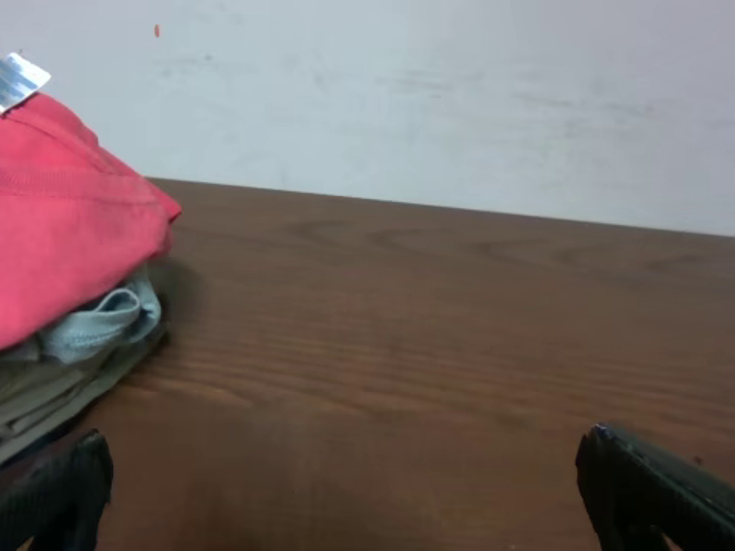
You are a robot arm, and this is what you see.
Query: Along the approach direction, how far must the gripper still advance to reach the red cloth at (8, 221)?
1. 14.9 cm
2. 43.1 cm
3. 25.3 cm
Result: 1.
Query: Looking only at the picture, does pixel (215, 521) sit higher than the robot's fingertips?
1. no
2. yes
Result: 1.
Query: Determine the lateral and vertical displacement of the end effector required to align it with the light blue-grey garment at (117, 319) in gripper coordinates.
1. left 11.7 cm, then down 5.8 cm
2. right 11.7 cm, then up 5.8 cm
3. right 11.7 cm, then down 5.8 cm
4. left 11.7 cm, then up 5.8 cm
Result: 1.
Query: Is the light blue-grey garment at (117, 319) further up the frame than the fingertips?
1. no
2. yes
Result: 2.
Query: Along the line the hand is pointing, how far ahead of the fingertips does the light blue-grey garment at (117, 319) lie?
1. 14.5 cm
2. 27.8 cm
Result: 1.
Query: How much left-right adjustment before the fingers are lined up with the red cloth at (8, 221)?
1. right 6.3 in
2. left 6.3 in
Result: 2.
